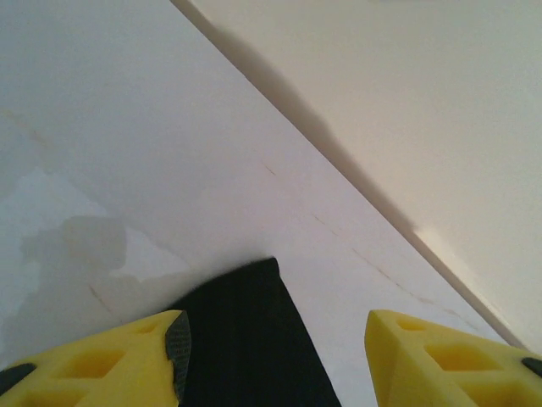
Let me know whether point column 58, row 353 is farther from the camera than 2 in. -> Yes
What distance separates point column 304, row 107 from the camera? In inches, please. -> 6.8 in
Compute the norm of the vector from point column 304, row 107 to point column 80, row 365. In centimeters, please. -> 14.6 cm
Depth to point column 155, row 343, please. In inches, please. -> 2.8 in
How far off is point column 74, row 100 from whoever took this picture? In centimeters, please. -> 13.1 cm
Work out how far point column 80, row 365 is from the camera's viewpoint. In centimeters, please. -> 6.8 cm
